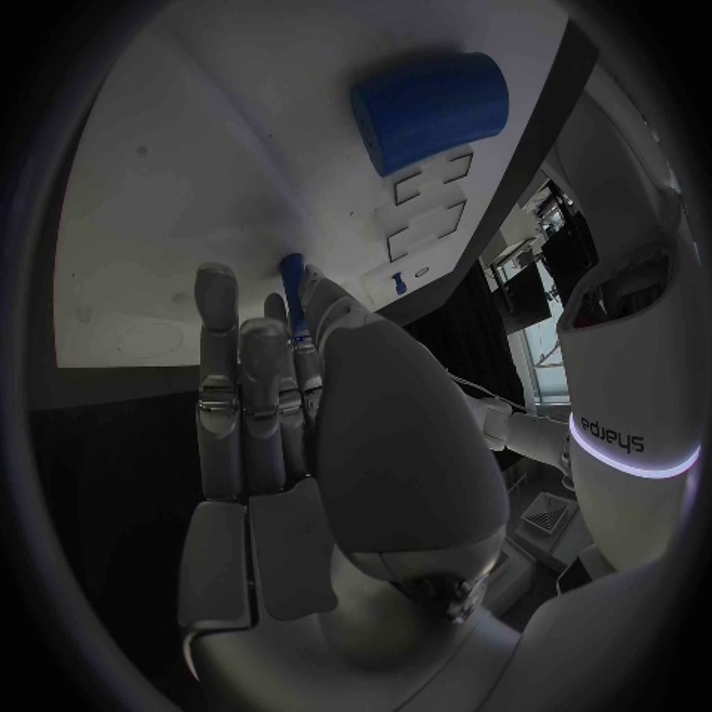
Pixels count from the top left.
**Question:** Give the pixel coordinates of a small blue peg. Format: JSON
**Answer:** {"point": [292, 276]}

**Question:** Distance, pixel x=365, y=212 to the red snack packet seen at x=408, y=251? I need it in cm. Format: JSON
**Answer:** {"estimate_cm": null}

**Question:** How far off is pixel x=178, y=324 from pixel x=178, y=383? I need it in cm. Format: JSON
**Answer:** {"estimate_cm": 19.3}

